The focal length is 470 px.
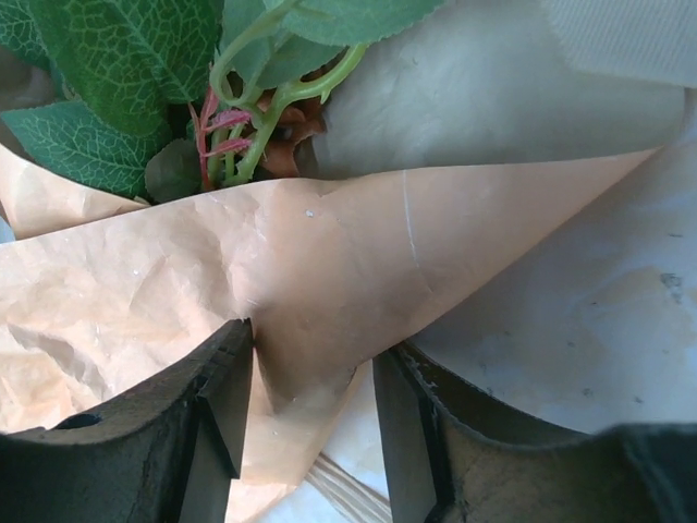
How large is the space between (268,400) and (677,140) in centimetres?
12.6

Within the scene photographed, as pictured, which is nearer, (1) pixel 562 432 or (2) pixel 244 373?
(1) pixel 562 432

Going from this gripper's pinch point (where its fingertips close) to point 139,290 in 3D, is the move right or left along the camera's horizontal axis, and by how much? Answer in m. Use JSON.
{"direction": "left", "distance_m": 0.052}

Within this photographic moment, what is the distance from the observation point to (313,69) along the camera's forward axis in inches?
4.14

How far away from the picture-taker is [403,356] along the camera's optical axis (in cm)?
11.1

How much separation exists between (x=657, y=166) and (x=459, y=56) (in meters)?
0.052

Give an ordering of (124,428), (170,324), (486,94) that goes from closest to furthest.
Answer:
(124,428) → (486,94) → (170,324)

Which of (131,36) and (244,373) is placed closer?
(131,36)

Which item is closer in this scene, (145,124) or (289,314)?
(145,124)

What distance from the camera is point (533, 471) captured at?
0.045 metres

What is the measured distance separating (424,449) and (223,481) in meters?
0.054

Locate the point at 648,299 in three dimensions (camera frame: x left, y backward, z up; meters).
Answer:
(-0.064, -0.104, -0.008)

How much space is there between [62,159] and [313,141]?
2.92 inches

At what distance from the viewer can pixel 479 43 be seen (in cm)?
11.6

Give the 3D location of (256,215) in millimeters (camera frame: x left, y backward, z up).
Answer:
(25, -125, 12)

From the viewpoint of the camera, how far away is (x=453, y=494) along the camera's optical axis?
6.3 cm

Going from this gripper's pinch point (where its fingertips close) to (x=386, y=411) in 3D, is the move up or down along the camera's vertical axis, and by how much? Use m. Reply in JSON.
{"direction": "down", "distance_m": 0.018}

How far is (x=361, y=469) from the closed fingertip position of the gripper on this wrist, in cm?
5.9

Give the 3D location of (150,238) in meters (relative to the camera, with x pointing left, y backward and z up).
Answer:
(0.057, -0.131, 0.007)

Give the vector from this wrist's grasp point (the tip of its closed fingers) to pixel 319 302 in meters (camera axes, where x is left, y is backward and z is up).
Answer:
(-0.005, 0.023, 0.011)

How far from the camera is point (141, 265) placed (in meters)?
0.136

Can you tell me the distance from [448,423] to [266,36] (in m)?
0.081

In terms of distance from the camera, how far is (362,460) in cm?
16.6

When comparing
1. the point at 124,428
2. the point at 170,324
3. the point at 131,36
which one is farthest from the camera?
the point at 170,324

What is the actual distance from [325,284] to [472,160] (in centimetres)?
4.9

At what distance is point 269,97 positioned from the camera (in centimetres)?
11.6

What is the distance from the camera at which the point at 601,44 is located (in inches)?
3.96
